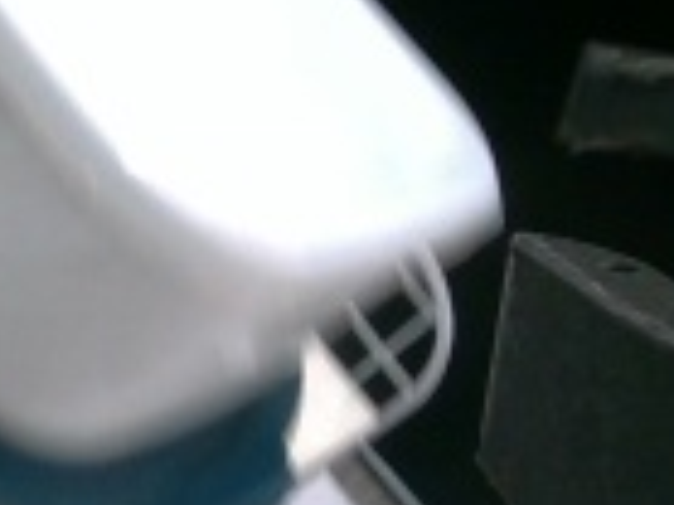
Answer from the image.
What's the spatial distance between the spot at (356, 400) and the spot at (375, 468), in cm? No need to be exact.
Best guess: 36 cm.
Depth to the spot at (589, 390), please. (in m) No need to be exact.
I'd estimate 0.10 m.
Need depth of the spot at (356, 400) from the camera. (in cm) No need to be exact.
Approximately 38 cm.
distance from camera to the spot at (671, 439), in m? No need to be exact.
The depth is 0.09 m.
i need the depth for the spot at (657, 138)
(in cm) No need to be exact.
29 cm from the camera.
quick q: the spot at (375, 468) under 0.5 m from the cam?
No.
